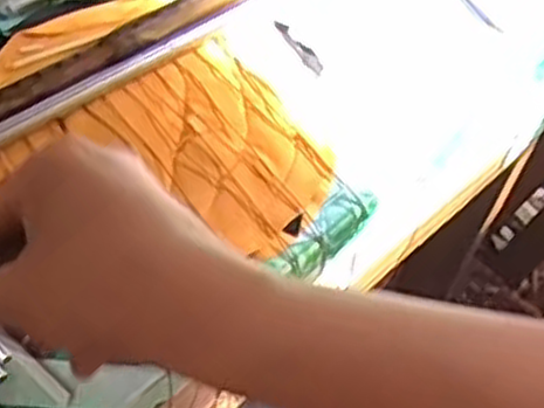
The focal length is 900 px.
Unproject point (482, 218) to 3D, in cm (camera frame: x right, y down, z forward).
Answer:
(15.5, 1.1, 68.5)

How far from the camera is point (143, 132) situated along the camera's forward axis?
0.439 metres

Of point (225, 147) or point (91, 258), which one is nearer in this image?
point (91, 258)

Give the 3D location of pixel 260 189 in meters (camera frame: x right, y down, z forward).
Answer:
(-0.006, -0.007, 0.427)

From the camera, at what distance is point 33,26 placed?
0.470 m

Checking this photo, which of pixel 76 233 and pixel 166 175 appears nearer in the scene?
pixel 76 233

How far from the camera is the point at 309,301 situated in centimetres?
27.3

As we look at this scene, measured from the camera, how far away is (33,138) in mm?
437

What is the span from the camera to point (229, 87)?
45.9 cm

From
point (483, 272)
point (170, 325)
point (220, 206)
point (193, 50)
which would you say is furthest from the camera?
point (483, 272)

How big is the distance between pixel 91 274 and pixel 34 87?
0.190 m

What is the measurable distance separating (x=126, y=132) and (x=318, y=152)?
94 mm

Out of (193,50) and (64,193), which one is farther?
(193,50)

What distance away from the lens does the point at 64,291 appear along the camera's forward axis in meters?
0.277

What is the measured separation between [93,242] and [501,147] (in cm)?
37.6

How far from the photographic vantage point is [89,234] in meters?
0.279

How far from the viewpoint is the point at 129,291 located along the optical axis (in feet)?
0.894

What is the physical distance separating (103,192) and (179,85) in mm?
184

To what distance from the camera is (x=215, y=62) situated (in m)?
0.467

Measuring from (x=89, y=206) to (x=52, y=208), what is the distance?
0.045 feet

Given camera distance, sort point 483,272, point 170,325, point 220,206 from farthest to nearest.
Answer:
1. point 483,272
2. point 220,206
3. point 170,325

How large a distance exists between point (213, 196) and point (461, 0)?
0.187m

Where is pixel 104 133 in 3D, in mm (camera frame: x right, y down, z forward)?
(-82, -34, 436)
